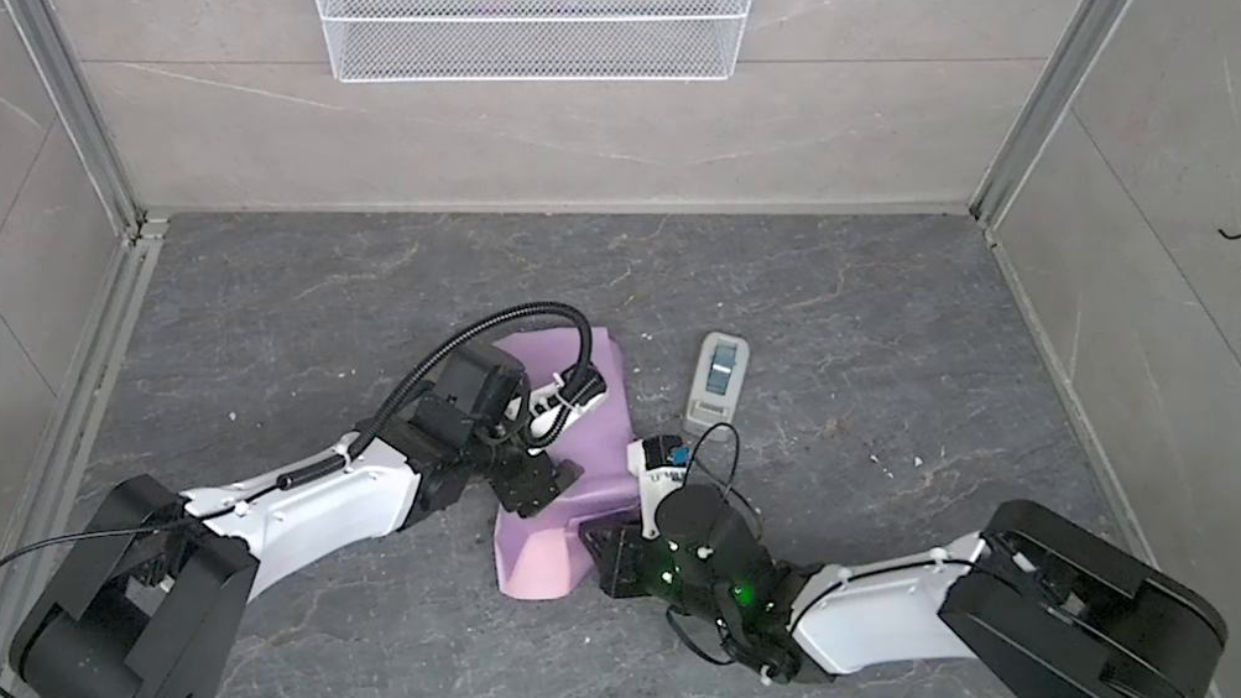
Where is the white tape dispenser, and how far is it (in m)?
(717, 385), 1.009 m
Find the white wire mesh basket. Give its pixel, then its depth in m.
(674, 6), 0.901 m
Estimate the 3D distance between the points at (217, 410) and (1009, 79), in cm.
102.9
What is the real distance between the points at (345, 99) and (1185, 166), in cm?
93.5
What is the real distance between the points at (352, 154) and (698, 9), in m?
0.503
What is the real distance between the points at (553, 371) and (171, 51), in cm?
62.8
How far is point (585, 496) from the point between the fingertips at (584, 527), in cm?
4.6
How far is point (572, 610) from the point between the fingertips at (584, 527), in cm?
8.0
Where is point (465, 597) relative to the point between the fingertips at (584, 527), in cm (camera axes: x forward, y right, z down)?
-1.0, -11.9, 6.6
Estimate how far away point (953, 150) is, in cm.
119.4
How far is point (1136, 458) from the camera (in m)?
1.000
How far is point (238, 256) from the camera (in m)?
1.187
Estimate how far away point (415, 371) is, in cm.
65.8
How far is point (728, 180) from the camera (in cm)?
123.1
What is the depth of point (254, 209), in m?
1.254
